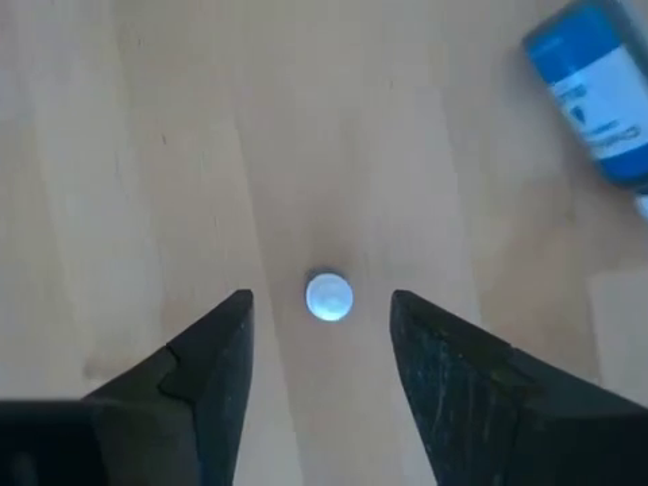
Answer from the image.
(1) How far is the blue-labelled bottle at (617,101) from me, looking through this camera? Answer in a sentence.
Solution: The photo places the blue-labelled bottle at (617,101) at a depth of 163 millimetres.
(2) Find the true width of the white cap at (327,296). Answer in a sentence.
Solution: The breadth of the white cap at (327,296) is about 18 millimetres.
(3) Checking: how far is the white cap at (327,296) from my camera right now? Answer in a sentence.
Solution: Measured from the camera, the white cap at (327,296) is 168 millimetres away.
